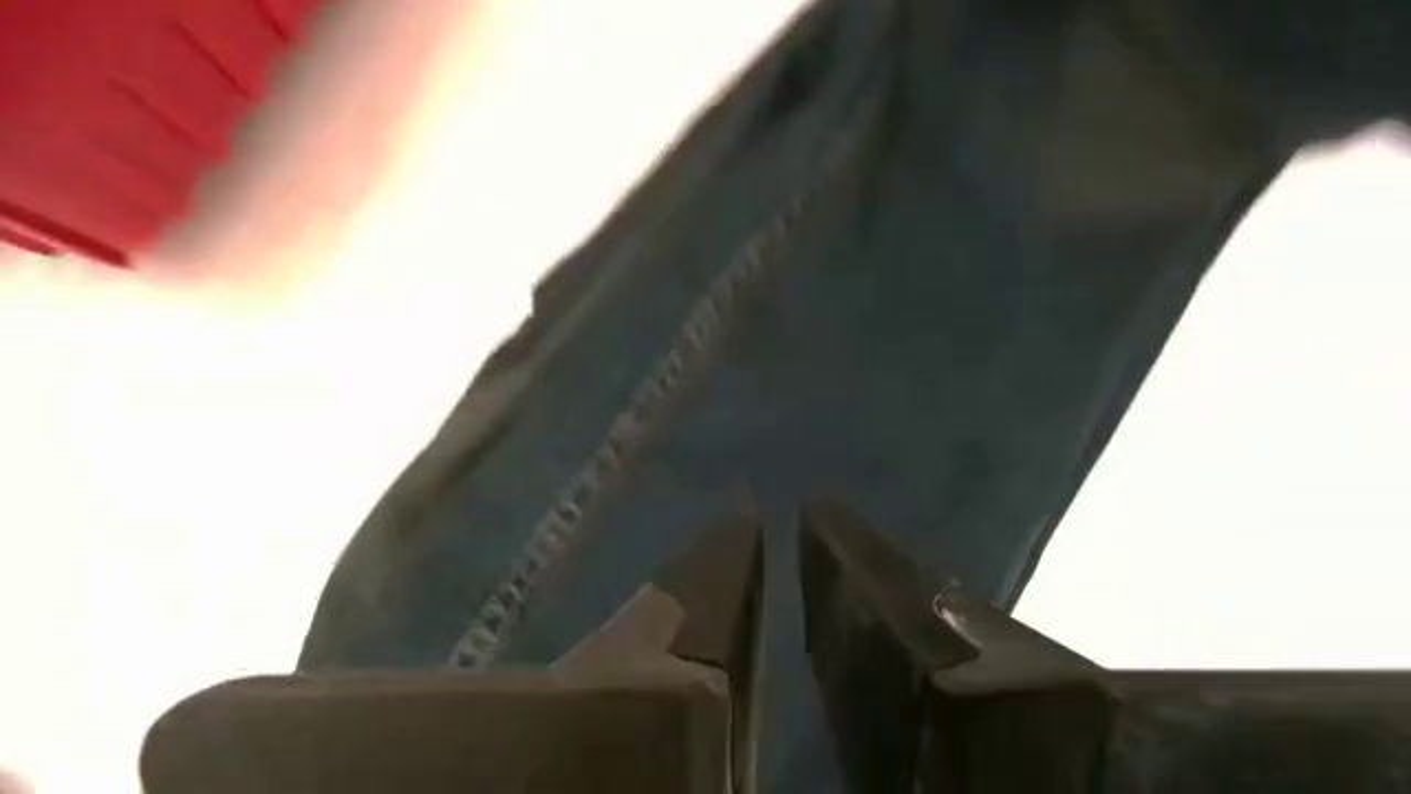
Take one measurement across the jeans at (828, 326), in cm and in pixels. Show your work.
Physical size ≈ 24.8 cm
Opposite edges: (646, 183), (1064, 511)
Size in pixels = √((1064 - 646)² + (511 - 183)²) = 531 px
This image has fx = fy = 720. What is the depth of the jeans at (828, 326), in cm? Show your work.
Depth = focal length · physical size / size in pixels = 720 · 24.8 / 531 = 33.6 cm
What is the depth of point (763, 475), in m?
0.314
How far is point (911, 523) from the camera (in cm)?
30.9
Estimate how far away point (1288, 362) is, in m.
0.368
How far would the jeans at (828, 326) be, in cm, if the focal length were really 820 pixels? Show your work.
Depth = focal length · physical size / size in pixels = 820 · 24.8 / 531 = 38.3 cm
